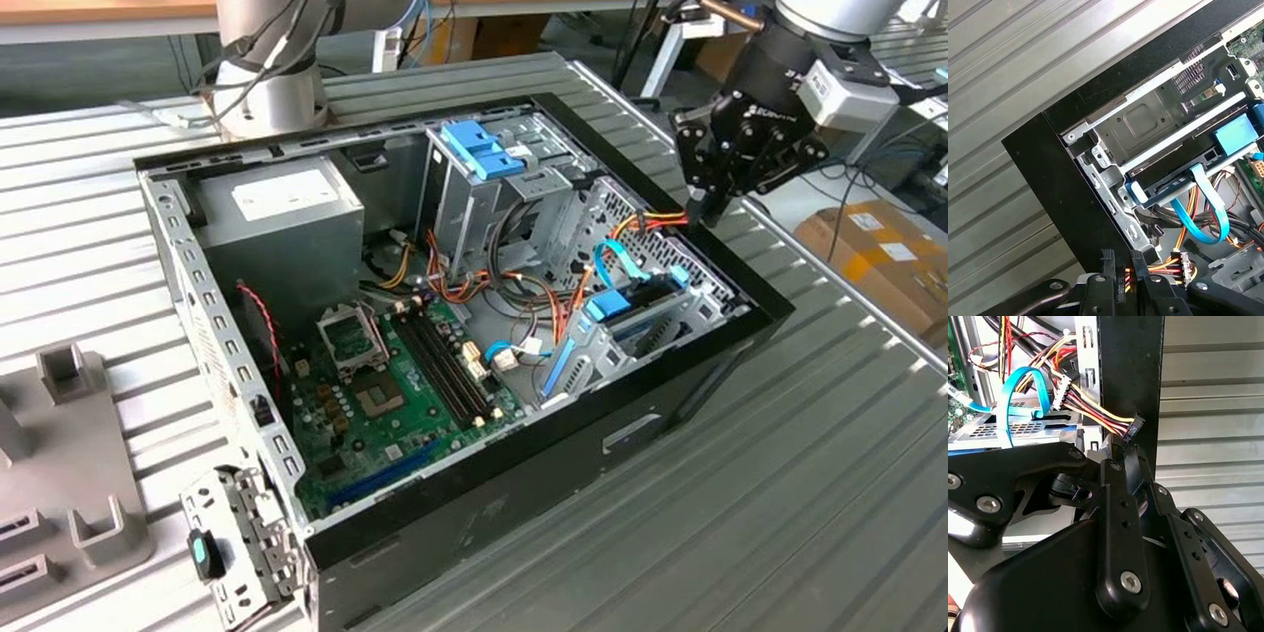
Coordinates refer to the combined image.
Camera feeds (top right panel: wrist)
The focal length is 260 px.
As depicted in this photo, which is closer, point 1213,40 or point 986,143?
point 1213,40

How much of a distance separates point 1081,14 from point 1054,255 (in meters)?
0.329

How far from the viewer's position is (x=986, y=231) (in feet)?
1.188

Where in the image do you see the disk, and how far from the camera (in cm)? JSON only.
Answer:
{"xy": [1191, 164], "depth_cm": 19.4}

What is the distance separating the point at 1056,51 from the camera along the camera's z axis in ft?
1.139

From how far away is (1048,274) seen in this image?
0.362 m

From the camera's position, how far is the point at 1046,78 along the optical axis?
1.145ft

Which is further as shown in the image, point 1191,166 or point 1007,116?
point 1007,116

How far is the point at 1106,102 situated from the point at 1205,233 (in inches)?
10.28

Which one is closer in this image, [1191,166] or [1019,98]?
[1191,166]

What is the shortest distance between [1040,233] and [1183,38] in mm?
299

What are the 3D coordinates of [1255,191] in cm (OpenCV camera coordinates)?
(19.5, 4.3, 33.6)

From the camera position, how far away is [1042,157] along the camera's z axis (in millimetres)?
176

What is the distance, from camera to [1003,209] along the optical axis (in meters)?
0.360

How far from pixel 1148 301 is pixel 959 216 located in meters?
0.348

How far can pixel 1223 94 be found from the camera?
223mm

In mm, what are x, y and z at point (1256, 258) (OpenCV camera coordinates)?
(170, 113, 289)

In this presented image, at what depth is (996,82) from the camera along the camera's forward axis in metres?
0.352
